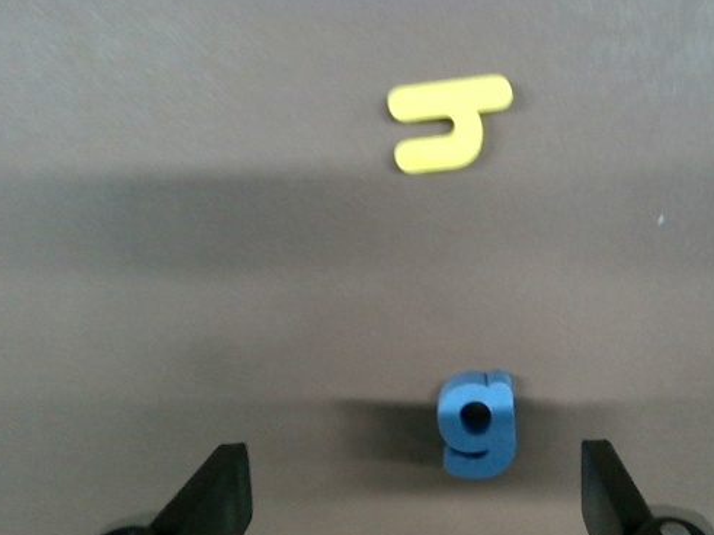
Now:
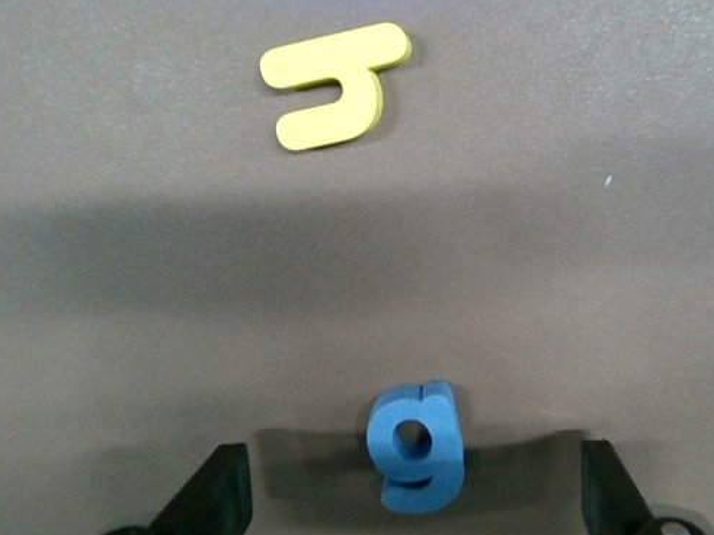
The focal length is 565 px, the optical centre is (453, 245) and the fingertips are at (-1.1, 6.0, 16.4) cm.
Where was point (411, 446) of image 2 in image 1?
[474, 422]
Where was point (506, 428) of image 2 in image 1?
[557, 408]
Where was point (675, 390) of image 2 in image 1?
[705, 381]
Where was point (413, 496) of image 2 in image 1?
[471, 464]
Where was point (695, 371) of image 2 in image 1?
out of view
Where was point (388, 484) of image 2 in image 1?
[451, 452]
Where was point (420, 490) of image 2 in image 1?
[478, 460]
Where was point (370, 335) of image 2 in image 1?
[447, 328]
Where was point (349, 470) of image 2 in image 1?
[418, 434]
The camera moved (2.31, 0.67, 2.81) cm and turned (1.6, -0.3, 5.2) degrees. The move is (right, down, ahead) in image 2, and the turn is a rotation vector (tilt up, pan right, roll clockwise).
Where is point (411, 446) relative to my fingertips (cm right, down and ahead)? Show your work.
In image 1: (474, 422)
Lens distortion: small
Corrected for the turn = (474, 422) rotated by (-1.6, 0.3, -5.2) degrees = (494, 437)
Disparity in x = 494 - 411 = 83 px
Pixels from centre = 494 - 453 = 41 px
Depth = (focal length * move right - pixels from centre * move ahead) / disparity = (565 * 2.31 - 41 * 2.81) / 83 = (1305.15 - 115.21) / 83 = 1189.94 / 83 = 14.3 cm
Right of the camera = (x - centre x) * depth / focal length = (411 - 453) * 14.3 / 565 = -1.1 cm
Down from the camera = (y - centre y) * depth / focal length = (446 - 245) * 14.3 / 565 = 5.1 cm
From the fingertips = (right, down, depth) - fingertips = (-1.1, 5.1, 14.3) - (-1.1, 6.0, 16.4) = (0.0, -0.9, -2.1) cm
Between the fingers? yes
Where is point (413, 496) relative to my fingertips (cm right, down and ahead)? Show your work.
In image 1: (471, 464)
Lens distortion: small
Corrected for the turn = (471, 464) rotated by (-1.6, 0.3, -5.2) degrees = (495, 480)
Disparity in x = 495 - 413 = 82 px
Pixels from centre = 495 - 453 = 42 px
Depth = (focal length * move right - pixels from centre * move ahead) / disparity = (565 * 2.31 - 42 * 2.81) / 82 = (1305.15 - 118.02) / 82 = 1187.13 / 82 = 14.5 cm
Right of the camera = (x - centre x) * depth / focal length = (413 - 453) * 14.5 / 565 = -1.0 cm
Down from the camera = (y - centre y) * depth / focal length = (496 - 245) * 14.5 / 565 = 6.4 cm
From the fingertips = (right, down, depth) - fingertips = (-1.0, 6.4, 14.5) - (-1.1, 6.0, 16.4) = (0.1, 0.4, -1.9) cm
Between the fingers? yes
